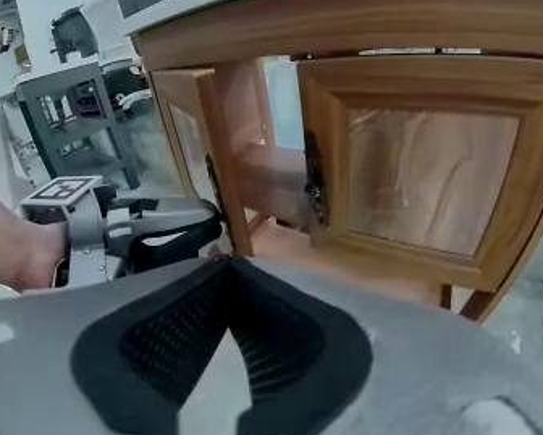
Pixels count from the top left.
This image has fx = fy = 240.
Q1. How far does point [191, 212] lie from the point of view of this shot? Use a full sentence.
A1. Seen from the camera, point [191, 212] lies at a depth of 23.1 centimeters.

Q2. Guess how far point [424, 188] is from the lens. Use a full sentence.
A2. Point [424, 188] has a depth from the camera of 25.7 centimeters.

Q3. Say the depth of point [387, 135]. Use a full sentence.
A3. The distance from the camera to point [387, 135] is 23.7 centimeters.

